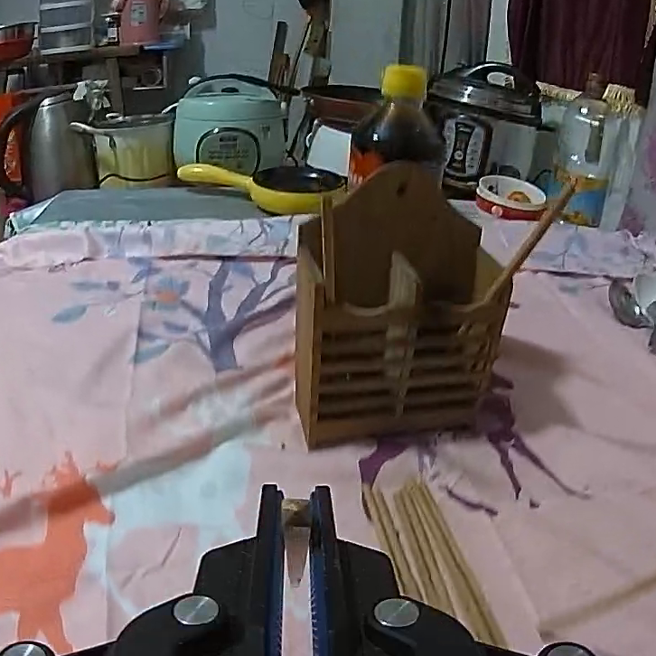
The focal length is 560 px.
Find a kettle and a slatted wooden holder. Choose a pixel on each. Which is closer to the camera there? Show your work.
Kettle: pixel (55, 157), depth ~ 94.7 cm
Slatted wooden holder: pixel (401, 349), depth ~ 38.7 cm
Comparison: 38.7 < 94.7
Closer: slatted wooden holder
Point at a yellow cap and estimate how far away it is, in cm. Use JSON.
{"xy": [401, 79], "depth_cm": 36.9}
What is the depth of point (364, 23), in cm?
203.7
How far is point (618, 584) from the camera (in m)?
0.306
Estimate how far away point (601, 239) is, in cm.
76.9
